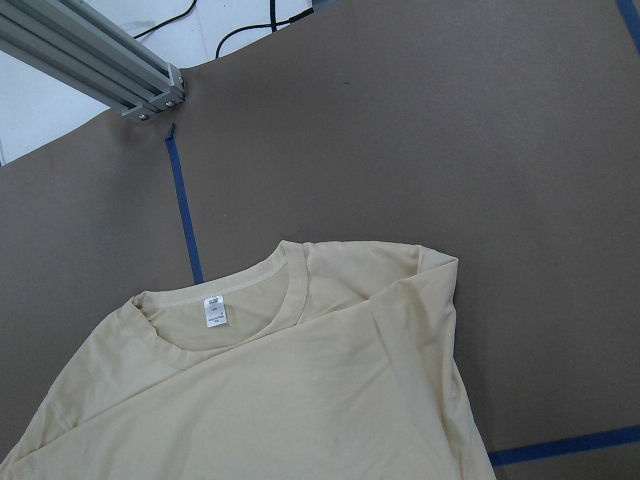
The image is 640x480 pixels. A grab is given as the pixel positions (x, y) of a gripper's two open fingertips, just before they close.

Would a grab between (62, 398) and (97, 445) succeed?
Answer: No

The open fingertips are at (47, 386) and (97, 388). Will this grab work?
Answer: No

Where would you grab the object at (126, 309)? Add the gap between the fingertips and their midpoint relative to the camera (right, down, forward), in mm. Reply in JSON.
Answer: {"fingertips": [[63, 350], [97, 395]], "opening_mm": 64, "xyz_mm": [-240, 134, 460]}

